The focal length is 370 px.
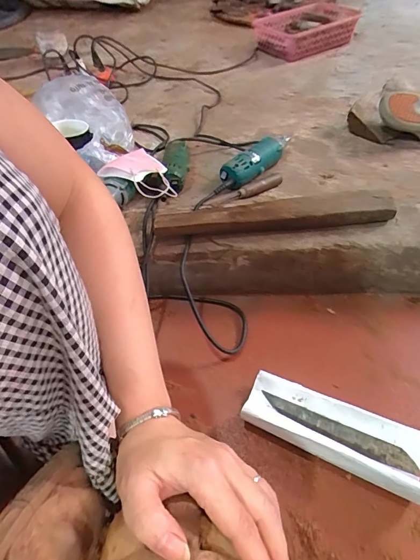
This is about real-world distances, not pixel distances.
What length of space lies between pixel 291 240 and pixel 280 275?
5.8cm

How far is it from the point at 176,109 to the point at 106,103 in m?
0.313

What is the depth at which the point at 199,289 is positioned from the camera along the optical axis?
1.986 ft

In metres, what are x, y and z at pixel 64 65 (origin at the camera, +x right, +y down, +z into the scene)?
(-0.414, -0.611, 1.056)

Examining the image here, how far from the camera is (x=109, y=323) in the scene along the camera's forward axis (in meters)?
0.294

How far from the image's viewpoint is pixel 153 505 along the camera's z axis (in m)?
0.224

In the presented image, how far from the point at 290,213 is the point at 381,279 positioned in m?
0.183

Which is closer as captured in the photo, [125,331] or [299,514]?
[125,331]

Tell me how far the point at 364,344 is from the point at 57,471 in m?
0.442

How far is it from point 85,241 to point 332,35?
1.591 metres

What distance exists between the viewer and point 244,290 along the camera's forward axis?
60.8cm

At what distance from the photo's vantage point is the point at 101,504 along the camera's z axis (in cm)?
26.9

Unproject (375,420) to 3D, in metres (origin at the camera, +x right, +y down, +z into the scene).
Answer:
(0.202, 0.170, 0.451)

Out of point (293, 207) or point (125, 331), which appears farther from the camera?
point (293, 207)

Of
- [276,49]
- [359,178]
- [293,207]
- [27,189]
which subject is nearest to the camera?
[27,189]

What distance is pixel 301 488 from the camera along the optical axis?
42.9cm

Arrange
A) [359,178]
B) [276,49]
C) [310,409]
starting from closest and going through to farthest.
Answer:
[310,409] → [359,178] → [276,49]

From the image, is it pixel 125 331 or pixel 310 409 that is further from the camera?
pixel 310 409

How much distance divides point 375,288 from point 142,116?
0.688 meters

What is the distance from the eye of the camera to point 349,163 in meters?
0.784

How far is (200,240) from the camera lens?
571mm

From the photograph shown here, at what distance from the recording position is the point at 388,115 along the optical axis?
848 mm

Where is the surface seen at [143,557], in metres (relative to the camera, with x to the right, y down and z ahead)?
(-0.039, 0.162, 0.217)
